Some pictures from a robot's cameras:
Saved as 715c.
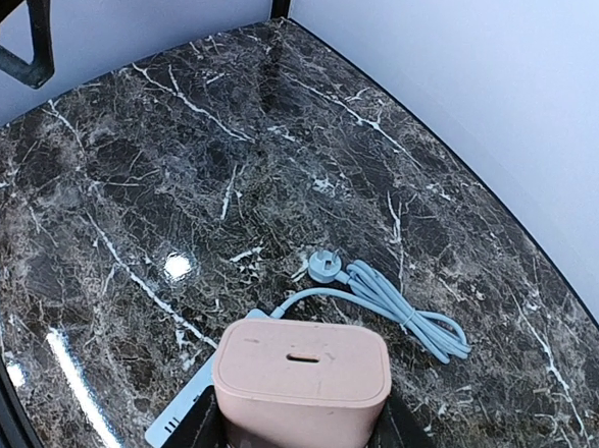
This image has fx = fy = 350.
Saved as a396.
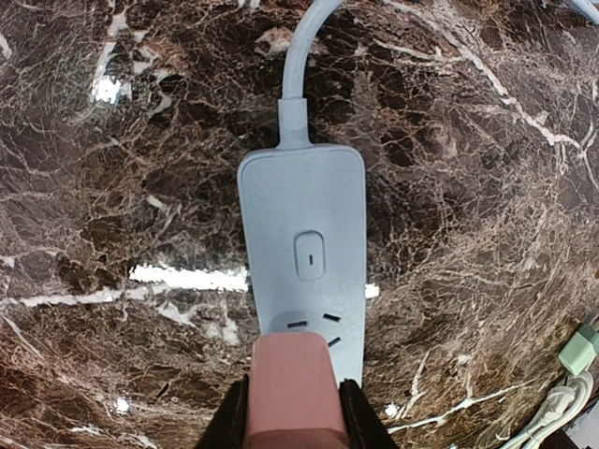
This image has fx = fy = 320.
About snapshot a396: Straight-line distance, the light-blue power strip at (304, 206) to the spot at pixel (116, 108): 9 cm.
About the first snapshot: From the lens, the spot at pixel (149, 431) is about 28 cm away.
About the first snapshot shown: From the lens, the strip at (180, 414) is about 7 cm away.
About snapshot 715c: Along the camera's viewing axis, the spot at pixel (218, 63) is 56 cm out.
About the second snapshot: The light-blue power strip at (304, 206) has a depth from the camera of 11 cm.
